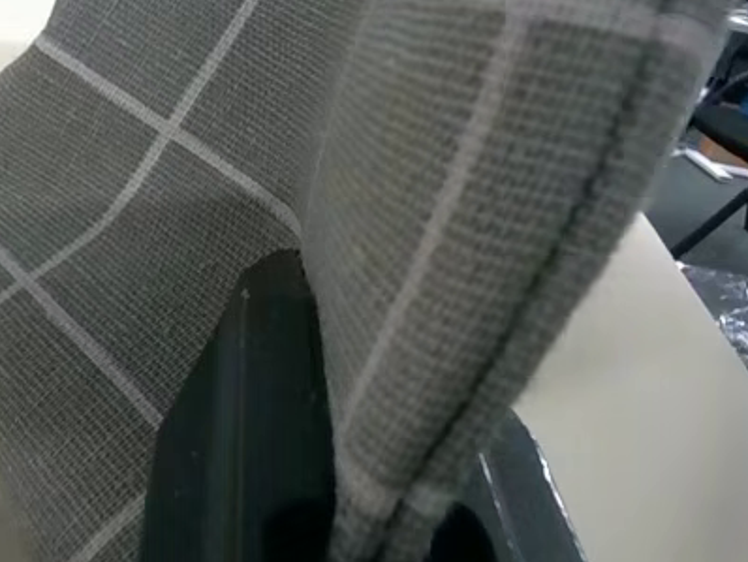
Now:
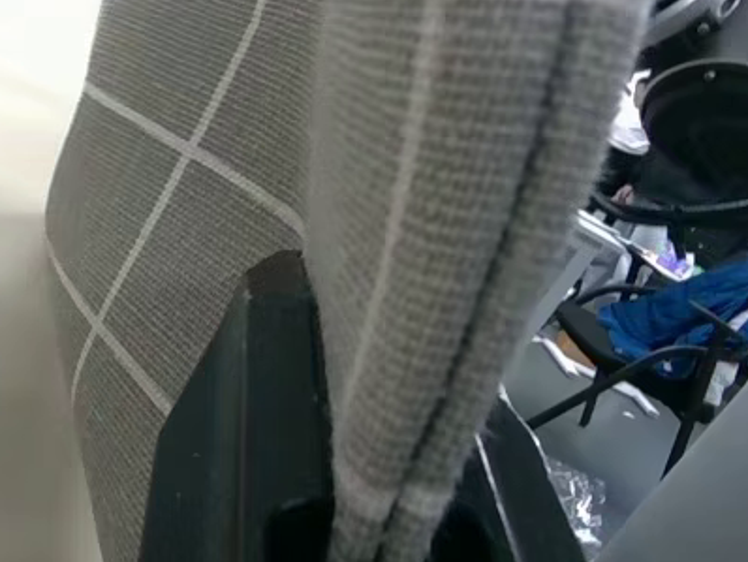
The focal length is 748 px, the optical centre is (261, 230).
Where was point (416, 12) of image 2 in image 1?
moved
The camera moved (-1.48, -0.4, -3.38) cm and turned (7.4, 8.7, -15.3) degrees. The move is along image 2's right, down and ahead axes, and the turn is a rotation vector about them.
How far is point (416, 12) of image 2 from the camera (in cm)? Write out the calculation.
Match in image 1: it moved, so can't triangulate
Depth ≈ 6.1 cm
